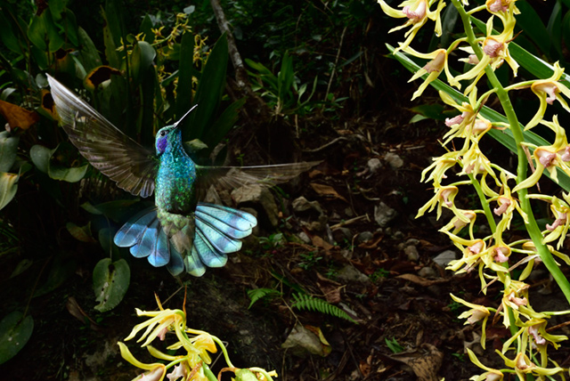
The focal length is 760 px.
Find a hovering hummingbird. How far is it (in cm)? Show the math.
Pixel: (170, 184)
Edges: (47, 77), (240, 240)
Size in the image = sqrt((240 - 47)^2 + (240 - 77)^2) = 253 px
True size: about 12.2 cm
Distance = focal length * true size / size in the image = 760 * 12.2 / 253 = 36.6 cm
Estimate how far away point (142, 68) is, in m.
0.498
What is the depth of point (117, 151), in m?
0.376
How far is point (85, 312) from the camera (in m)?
0.507
